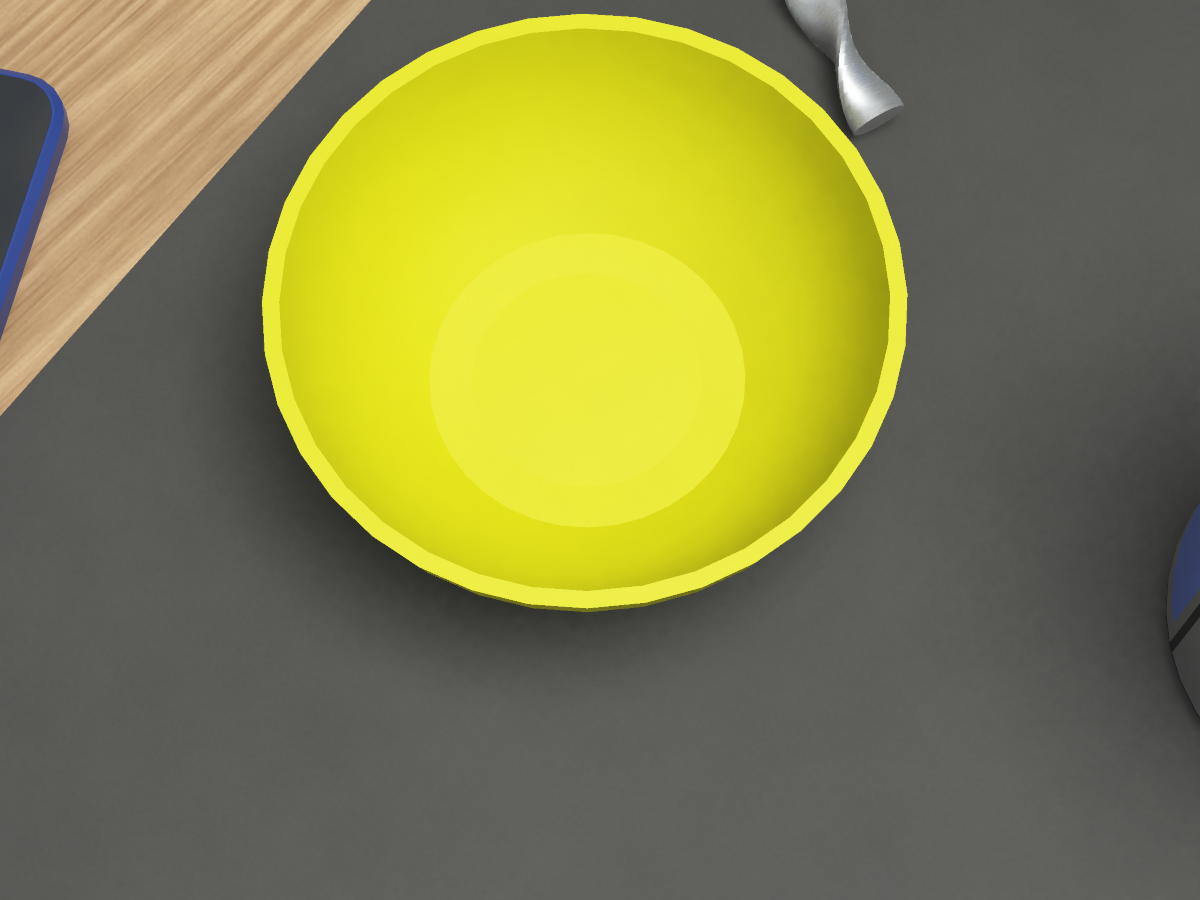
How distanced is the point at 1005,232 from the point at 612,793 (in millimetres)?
134

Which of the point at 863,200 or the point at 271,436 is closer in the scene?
the point at 863,200

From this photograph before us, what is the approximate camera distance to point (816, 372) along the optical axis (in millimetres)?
458

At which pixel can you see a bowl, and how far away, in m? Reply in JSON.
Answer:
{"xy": [584, 311], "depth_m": 0.476}

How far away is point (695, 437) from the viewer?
0.47 m

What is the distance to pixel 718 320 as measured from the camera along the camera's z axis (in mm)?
475

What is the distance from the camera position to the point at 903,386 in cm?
47.5

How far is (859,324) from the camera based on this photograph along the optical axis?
0.45 metres

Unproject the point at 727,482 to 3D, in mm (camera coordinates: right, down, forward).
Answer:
(23, 6, 460)

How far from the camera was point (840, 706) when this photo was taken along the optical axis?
45.4cm

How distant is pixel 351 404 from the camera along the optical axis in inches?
17.89

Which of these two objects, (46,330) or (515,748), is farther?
(46,330)

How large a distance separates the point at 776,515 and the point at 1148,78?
0.13 metres

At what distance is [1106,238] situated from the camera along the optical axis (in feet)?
1.59

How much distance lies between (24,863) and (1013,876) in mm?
176

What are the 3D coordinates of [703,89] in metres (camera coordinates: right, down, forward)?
(0.019, -0.067, 0.461)

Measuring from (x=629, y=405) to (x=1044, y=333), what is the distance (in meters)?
0.08
